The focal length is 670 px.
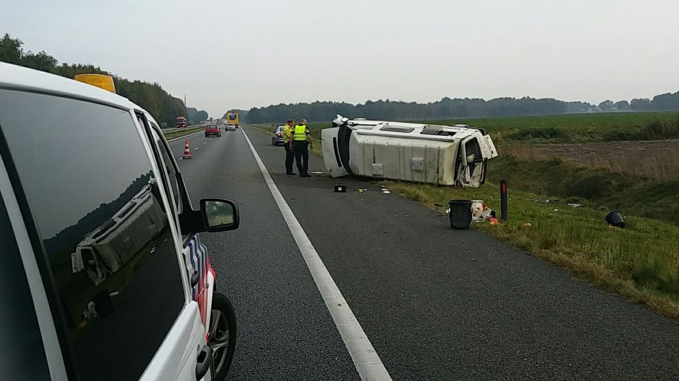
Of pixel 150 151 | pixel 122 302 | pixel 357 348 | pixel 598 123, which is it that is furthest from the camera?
pixel 598 123

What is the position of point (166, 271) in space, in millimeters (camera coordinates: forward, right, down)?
(2238, -580, 271)

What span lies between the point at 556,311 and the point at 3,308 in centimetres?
505

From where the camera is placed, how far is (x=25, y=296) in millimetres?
1262

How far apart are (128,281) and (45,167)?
0.46m

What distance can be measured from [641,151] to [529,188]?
32.1ft

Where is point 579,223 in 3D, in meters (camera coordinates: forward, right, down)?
(12.02, 4.31, 0.59)

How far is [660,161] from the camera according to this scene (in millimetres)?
19234

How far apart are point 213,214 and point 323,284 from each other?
3.02 m

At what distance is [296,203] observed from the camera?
512 inches

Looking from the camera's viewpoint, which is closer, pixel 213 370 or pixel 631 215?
pixel 213 370

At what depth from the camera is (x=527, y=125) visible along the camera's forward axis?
203 feet

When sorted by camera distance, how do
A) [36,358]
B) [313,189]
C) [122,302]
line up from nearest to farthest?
[36,358] < [122,302] < [313,189]

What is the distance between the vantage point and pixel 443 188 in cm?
1644

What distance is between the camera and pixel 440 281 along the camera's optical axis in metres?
6.59

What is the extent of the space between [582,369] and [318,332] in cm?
187

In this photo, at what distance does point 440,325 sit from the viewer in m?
5.20

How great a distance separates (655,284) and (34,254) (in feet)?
21.2

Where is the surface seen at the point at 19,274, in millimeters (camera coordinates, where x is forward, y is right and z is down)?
(1258, -602, 158)

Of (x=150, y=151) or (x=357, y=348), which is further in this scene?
(x=357, y=348)

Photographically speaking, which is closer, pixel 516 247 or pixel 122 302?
pixel 122 302

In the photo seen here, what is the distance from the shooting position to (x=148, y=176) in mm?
2320

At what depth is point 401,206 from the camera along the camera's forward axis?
12.5 m
